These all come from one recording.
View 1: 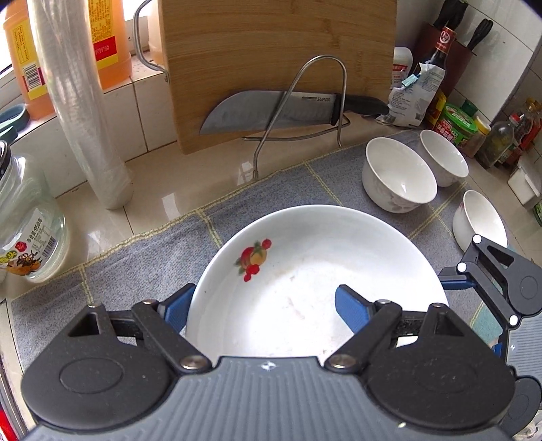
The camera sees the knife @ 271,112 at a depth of 25.6 cm.
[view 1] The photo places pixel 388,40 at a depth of 28.4 cm.
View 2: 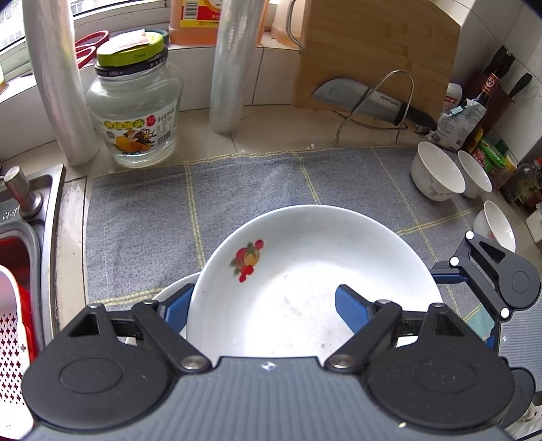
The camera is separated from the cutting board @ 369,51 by 27.9 cm.
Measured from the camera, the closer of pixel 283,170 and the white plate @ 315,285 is the white plate @ 315,285.
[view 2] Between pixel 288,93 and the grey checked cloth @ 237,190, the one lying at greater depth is pixel 288,93.
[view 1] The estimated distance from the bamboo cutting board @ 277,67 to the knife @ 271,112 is 5.1 cm.
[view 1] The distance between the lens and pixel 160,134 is 29.9 cm.
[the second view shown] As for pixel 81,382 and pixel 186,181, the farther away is pixel 186,181.
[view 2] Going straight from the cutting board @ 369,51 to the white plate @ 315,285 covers 33.5 cm.
